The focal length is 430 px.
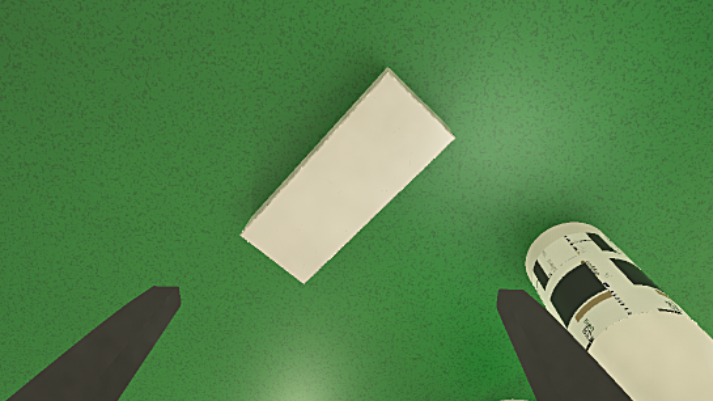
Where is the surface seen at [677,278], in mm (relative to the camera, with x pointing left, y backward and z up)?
(-222, -289, -54)

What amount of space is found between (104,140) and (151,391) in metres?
0.21

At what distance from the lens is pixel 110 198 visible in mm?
290

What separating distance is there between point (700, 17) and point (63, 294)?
0.45m

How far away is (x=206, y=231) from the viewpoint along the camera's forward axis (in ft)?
0.97

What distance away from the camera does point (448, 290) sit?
0.996ft

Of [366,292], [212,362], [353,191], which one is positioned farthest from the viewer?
[212,362]

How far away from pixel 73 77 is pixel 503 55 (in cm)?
25.3

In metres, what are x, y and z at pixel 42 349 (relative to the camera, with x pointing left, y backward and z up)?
(0.247, -0.345, -0.117)

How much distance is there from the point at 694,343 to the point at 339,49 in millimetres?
221

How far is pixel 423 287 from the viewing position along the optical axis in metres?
0.30

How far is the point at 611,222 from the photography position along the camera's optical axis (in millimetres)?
276

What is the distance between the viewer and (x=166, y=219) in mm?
294

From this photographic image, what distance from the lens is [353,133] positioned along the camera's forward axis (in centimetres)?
23.5

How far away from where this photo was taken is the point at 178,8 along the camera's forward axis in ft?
0.79

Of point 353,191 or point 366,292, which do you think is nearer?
point 353,191

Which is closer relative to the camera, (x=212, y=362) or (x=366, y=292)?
(x=366, y=292)
